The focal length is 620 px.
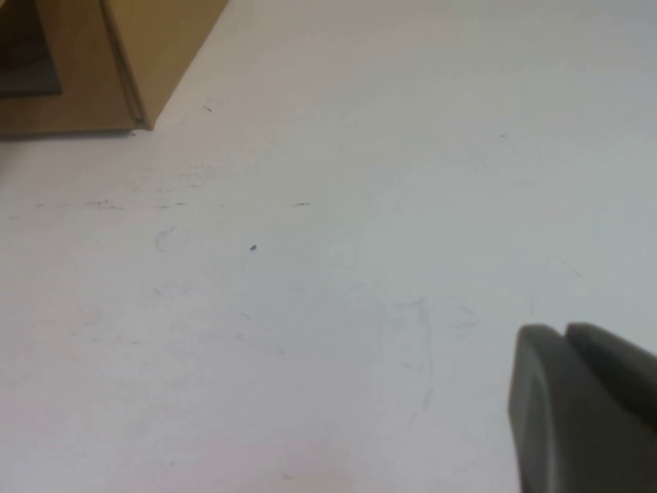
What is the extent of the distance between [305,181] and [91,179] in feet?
0.484

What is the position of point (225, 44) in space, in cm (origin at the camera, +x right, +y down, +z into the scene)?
(-8.8, -19.5, 58.1)

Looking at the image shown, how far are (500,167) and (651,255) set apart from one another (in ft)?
0.344

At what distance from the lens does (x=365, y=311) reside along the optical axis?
305 millimetres

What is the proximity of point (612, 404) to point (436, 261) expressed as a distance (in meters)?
0.259

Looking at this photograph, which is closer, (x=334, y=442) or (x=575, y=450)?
(x=575, y=450)

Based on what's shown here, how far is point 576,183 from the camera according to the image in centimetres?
36.9

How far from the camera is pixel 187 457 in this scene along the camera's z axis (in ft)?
0.831

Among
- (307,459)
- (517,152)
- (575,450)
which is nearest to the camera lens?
(575,450)

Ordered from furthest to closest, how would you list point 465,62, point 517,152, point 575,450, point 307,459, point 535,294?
point 465,62
point 517,152
point 535,294
point 307,459
point 575,450

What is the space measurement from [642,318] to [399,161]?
17.6 cm

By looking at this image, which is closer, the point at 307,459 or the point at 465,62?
the point at 307,459

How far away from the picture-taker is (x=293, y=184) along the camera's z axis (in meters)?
0.396

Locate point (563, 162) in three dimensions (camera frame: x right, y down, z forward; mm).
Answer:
(150, -56, 386)

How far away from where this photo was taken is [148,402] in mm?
276

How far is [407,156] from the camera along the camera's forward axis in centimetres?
40.8

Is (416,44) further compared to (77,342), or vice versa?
(416,44)

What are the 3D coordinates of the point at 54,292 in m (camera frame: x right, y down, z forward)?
(-0.144, 0.021, 0.339)

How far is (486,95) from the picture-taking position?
1.512 feet

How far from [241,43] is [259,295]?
0.339 metres

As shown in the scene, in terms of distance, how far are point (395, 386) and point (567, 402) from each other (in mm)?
203

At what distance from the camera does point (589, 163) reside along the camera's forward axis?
1.254 feet

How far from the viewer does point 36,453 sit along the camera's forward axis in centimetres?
26.3
